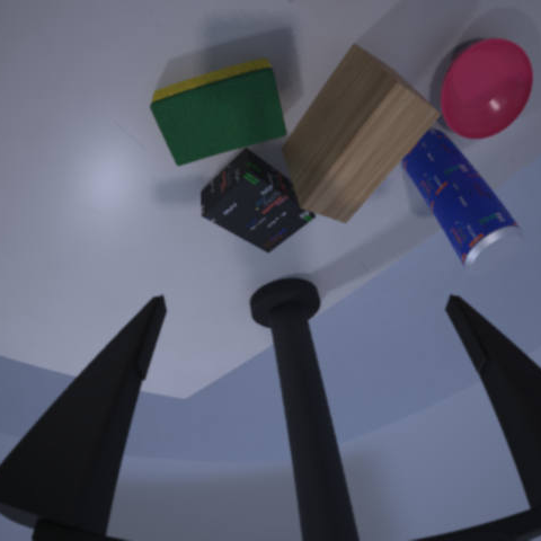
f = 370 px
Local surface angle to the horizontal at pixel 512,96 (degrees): 43°
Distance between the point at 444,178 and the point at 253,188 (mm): 151 mm
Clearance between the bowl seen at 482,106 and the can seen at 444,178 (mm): 10 mm
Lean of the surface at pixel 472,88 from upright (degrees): 90°
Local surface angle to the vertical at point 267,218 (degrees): 90°
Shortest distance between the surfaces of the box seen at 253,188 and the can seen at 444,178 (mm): 94 mm
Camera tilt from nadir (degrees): 52°
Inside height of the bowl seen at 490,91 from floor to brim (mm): 20 mm
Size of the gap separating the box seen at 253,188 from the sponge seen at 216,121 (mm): 17 mm
